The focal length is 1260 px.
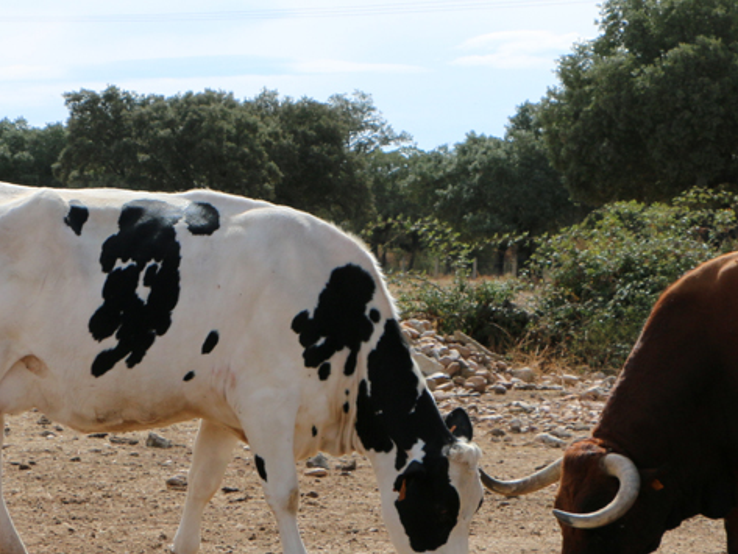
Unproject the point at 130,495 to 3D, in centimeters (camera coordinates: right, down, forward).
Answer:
(-182, 167, 970)

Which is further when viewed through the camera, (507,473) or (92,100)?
(92,100)

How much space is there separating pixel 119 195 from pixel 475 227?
4760 centimetres

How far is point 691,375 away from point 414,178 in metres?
53.9

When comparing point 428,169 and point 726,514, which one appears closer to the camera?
point 726,514

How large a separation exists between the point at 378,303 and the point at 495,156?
164 ft

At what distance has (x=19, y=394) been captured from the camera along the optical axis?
6.92 m

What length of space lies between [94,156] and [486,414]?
3658 centimetres

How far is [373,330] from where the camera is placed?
23.4ft

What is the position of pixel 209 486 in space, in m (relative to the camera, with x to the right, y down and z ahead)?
(-0.92, 1.21, 7.29)

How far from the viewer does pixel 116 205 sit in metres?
7.17

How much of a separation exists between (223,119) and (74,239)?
41875mm

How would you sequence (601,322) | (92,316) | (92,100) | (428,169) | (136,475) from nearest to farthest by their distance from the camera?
(92,316), (136,475), (601,322), (92,100), (428,169)

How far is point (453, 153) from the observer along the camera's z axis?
62561 mm

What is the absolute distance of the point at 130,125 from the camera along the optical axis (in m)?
47.4

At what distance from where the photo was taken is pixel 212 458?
7.35m

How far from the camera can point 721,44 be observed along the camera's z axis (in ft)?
104

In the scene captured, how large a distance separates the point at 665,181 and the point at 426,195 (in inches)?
1111

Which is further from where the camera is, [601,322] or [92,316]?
[601,322]

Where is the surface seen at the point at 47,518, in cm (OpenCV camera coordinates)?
(-223, 169, 884)

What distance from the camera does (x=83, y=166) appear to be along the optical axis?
47999 mm

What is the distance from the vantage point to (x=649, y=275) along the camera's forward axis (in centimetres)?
1730

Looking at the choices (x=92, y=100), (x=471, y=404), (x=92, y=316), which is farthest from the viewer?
(x=92, y=100)
